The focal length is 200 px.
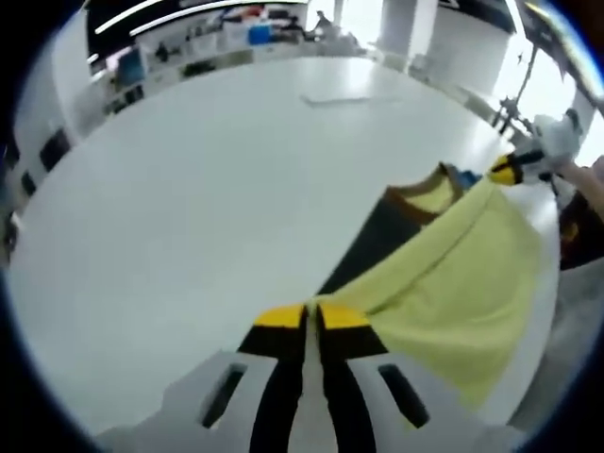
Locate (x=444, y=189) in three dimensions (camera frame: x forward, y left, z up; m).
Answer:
(0.211, -0.172, 0.041)

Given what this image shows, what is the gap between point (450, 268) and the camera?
14.6 centimetres

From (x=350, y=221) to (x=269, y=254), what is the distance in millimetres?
78

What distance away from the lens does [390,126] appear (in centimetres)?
30.3

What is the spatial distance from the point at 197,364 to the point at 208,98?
0.502 m

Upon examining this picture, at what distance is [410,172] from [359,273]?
0.161 metres

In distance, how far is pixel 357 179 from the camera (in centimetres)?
21.5

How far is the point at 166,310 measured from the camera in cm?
12.1

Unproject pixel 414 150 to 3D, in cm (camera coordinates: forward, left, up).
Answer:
(26.5, -16.2, 10.9)

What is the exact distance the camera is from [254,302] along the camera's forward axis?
135 mm

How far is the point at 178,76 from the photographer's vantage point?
123.8 cm

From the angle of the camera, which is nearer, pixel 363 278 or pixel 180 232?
pixel 363 278

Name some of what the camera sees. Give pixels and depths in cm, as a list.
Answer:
- large white round table [189,188]: 19.6 cm
- yellow fabric garment [453,293]: 13.1 cm

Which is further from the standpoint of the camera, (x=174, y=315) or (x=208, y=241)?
(x=208, y=241)

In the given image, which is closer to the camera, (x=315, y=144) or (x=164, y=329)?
(x=164, y=329)

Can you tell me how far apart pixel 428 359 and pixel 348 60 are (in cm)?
111.2

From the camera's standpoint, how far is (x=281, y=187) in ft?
0.662

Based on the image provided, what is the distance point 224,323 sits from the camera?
0.123m
